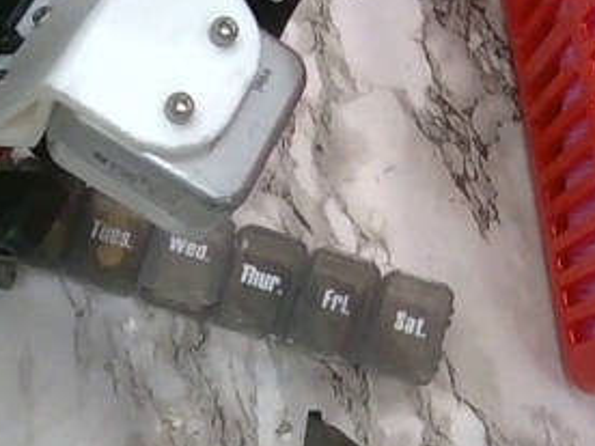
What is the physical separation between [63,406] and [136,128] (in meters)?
0.173

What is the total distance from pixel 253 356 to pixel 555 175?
0.136 metres

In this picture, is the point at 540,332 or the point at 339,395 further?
the point at 540,332

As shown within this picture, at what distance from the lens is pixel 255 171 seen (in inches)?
6.74

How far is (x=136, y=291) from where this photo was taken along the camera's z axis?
0.306 meters

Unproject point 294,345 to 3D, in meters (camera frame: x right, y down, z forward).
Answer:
(-0.001, 0.046, 0.319)

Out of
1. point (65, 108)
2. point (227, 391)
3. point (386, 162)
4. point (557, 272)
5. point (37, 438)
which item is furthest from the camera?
point (386, 162)

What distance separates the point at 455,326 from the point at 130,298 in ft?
0.428

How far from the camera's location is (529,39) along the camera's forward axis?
0.371 m

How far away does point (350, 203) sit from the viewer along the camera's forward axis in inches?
14.09

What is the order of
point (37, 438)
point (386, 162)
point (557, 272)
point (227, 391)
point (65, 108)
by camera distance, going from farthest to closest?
point (386, 162) → point (557, 272) → point (227, 391) → point (37, 438) → point (65, 108)

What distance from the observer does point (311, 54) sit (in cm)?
38.0

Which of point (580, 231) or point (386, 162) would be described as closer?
point (580, 231)

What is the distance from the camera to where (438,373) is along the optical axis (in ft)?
1.113

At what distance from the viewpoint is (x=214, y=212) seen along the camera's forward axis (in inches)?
6.77

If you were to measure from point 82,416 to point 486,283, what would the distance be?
0.561 feet

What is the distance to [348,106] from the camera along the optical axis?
0.374 metres

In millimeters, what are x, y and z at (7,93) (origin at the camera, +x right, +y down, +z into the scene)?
(-63, -28, 181)

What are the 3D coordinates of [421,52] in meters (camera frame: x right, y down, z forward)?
(0.052, -0.073, 0.392)

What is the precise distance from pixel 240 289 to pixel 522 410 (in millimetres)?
125

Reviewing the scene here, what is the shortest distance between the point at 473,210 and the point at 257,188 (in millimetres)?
91

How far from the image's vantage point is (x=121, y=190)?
0.183 m

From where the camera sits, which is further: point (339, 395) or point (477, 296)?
point (477, 296)
